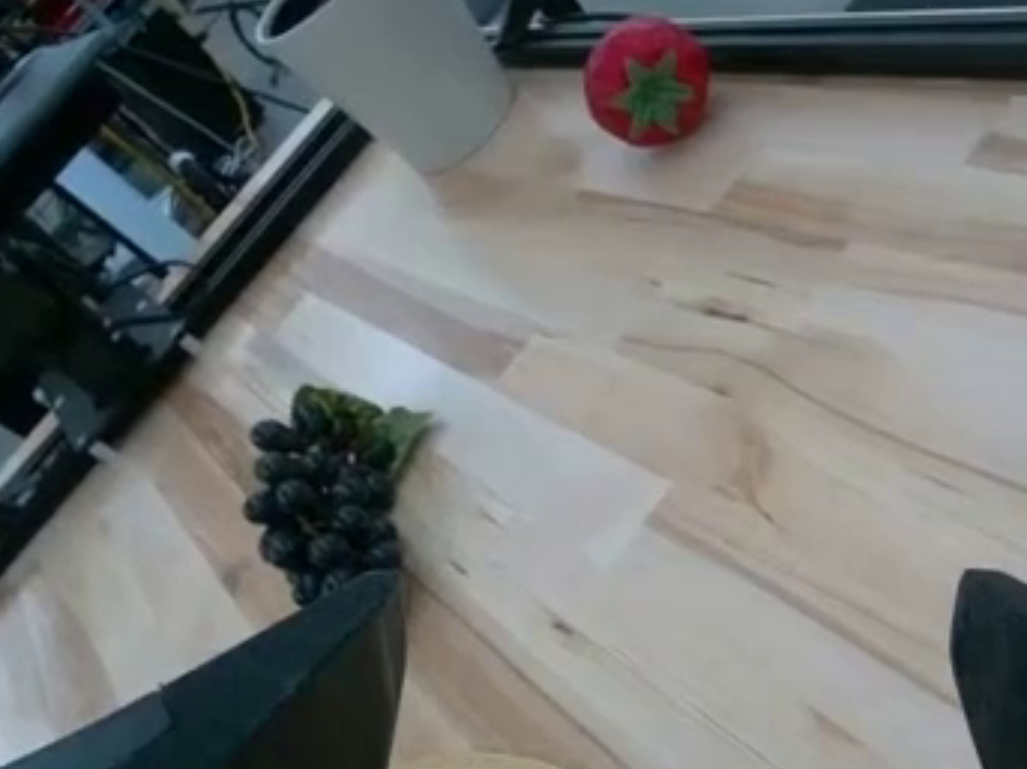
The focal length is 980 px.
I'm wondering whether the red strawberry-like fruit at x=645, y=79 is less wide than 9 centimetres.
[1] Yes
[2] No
[1]
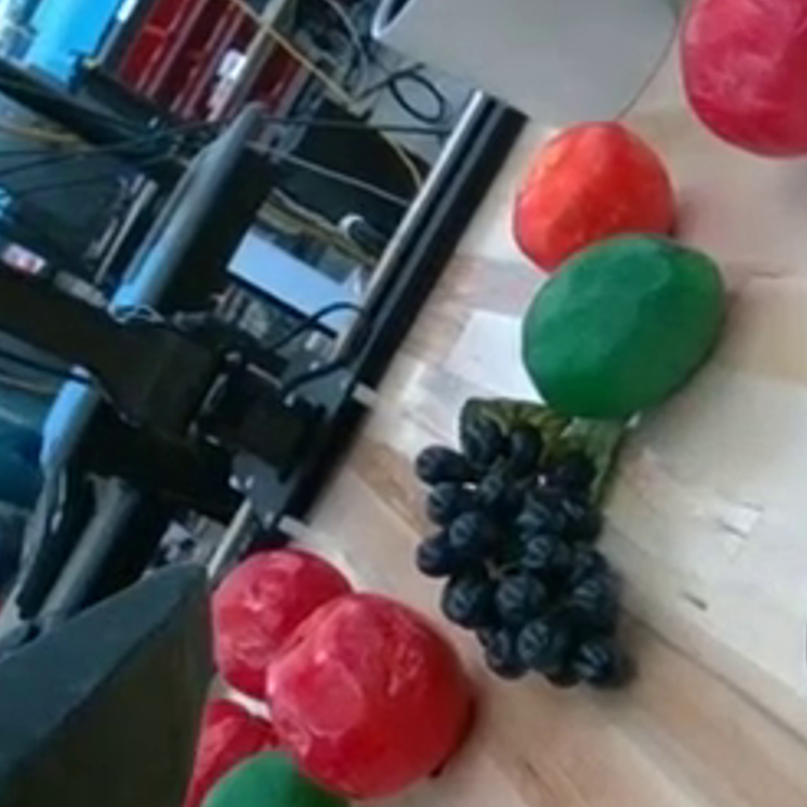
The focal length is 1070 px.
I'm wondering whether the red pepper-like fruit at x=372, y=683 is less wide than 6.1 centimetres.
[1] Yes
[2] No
[2]
